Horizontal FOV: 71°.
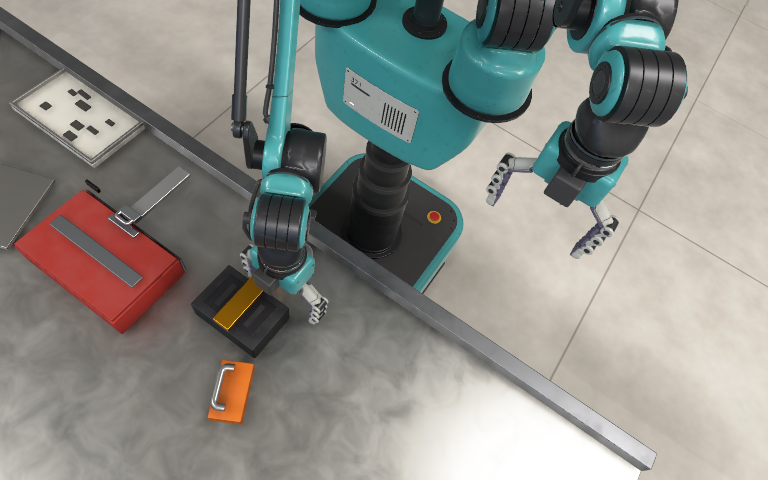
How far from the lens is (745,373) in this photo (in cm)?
194.0

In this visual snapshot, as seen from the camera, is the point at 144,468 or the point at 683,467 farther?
the point at 683,467

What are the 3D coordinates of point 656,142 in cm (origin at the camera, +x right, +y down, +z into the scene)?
(122.3, -43.8, 243.0)

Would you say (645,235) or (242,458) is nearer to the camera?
(242,458)

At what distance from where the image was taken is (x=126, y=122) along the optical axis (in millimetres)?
1061

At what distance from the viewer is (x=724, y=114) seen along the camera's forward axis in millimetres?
2575

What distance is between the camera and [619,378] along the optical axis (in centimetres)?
186.9

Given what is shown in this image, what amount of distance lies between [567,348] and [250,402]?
135.5 cm

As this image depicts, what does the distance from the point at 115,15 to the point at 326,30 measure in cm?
178.3

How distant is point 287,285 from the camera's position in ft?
2.527

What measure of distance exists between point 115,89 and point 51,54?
16.1 centimetres

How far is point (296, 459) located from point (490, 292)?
1.263 m

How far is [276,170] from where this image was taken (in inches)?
27.20

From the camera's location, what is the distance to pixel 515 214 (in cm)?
214.3

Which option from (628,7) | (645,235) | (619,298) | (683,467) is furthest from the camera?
(645,235)

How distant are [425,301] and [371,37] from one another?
50.7cm

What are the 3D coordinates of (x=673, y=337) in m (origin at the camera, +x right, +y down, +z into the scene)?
(1.055, 0.355, 1.972)

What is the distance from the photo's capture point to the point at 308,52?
2.420 metres

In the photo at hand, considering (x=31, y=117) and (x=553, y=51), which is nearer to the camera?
(x=31, y=117)

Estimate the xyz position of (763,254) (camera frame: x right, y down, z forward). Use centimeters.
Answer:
(154.6, 5.9, 220.6)

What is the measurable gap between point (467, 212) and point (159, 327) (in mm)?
1433

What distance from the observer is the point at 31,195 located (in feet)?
3.167

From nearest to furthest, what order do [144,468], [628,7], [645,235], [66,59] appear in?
[628,7]
[144,468]
[66,59]
[645,235]
